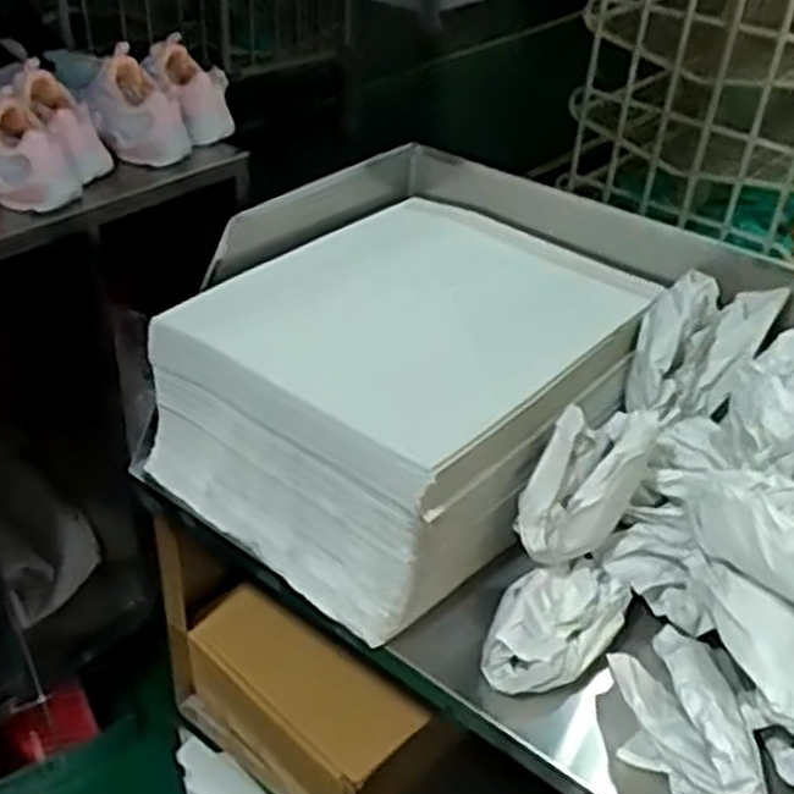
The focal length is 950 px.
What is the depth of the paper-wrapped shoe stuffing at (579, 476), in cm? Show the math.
Opposite edges: (619, 412), (541, 565)
Actual size ~ 12.9 cm
Size in the image = sqrt((619 - 541)**2 + (565 - 412)**2) = 172 px
Distance from the camera = focal length * actual size / size in the image = 950 * 12.9 / 172 = 71.2 cm
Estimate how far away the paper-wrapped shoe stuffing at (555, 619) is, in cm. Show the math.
Opposite edges: (595, 563), (500, 693)
Actual size ~ 11.9 cm
Size in the image = sqrt((595 - 500)**2 + (693 - 563)**2) = 161 px
Distance from the camera = focal length * actual size / size in the image = 950 * 11.9 / 161 = 70.2 cm
